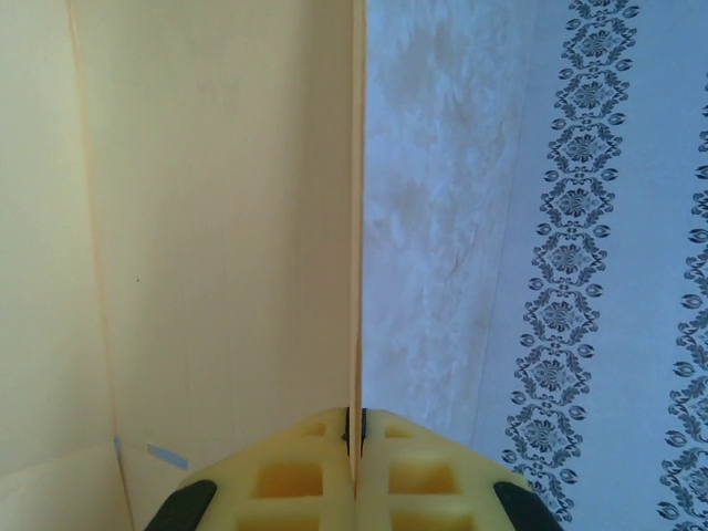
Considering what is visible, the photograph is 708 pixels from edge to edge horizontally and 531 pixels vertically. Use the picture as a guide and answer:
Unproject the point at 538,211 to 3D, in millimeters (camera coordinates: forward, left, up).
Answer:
(470, -199, 63)

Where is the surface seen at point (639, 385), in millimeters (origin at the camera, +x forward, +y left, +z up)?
(390, -259, -104)

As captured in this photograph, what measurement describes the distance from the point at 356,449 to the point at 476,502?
2.2 cm

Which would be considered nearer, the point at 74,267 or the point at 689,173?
the point at 74,267

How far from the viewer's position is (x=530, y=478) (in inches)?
16.77

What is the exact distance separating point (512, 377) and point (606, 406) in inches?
3.46

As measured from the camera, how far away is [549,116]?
48.2 centimetres

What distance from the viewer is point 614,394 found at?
400 mm

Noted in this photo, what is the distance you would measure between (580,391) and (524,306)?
96 mm

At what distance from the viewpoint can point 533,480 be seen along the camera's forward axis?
424mm

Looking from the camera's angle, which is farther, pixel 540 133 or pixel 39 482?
pixel 540 133

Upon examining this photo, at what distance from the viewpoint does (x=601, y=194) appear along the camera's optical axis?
0.438 metres

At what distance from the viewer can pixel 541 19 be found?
1.664 feet

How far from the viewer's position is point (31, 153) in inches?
6.00

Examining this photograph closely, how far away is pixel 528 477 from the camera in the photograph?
1.402ft

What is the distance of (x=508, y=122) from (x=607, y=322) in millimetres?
230

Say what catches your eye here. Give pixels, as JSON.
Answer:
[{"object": "box", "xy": [221, 221]}]

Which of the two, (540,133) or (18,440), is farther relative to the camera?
(540,133)
